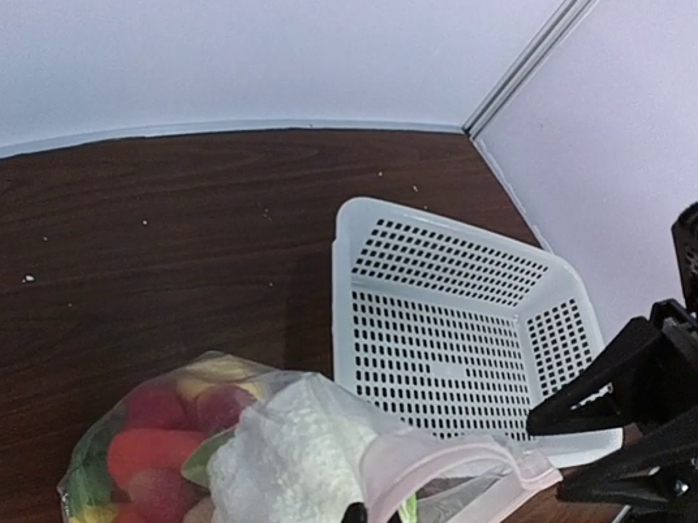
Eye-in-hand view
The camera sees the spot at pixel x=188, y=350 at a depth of 38.4 cm.
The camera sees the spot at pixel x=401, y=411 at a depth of 43.2 cm.
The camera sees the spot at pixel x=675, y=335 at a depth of 16.8 cm.
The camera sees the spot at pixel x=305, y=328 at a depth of 44.8 cm.
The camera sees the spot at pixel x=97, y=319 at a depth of 36.3 cm.
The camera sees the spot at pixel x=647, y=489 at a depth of 14.9 cm.
